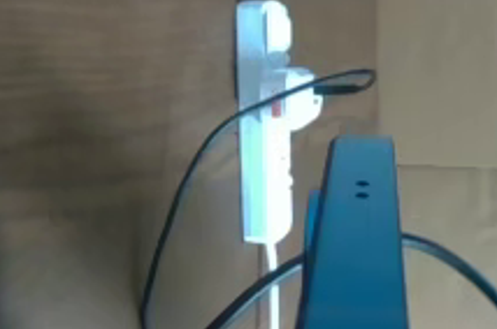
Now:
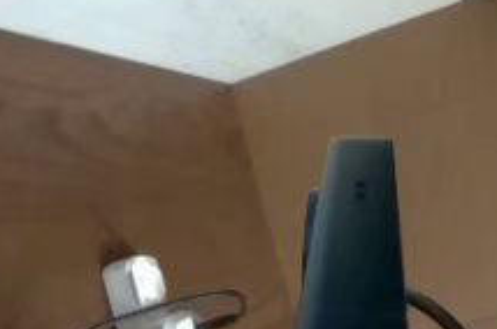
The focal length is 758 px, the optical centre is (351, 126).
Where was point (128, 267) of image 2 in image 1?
[264, 9]
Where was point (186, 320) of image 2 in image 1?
[308, 78]
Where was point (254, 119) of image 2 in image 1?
out of view
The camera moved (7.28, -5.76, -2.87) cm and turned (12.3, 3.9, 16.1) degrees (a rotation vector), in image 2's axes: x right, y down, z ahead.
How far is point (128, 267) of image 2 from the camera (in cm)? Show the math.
In image 1: (264, 9)
Lens distortion: small
Corrected for the turn = (264, 9) rotated by (-12.3, -3.9, -16.1) degrees = (206, 206)
Parallax in x = 206 - 128 = 78 px
Pixels from centre = 206 - 351 = -145 px
Depth = (focal length * move right - pixels from centre * move ahead) / parallax = (758 * 7.28 - (-145) * (-2.87)) / 78 = (5518.24 - 416.15) / 78 = 5102.09 / 78 = 65.4 cm
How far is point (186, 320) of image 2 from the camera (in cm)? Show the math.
In image 1: (308, 78)
Lens distortion: small
Corrected for the turn = (308, 78) rotated by (-12.3, -3.9, -16.1) degrees = (267, 261)
Parallax in x = 267 - 186 = 81 px
Pixels from centre = 267 - 351 = -84 px
Depth = (focal length * move right - pixels from centre * move ahead) / parallax = (758 * 7.28 - (-84) * (-2.87)) / 81 = (5518.24 - 241.08) / 81 = 5277.16 / 81 = 65.2 cm
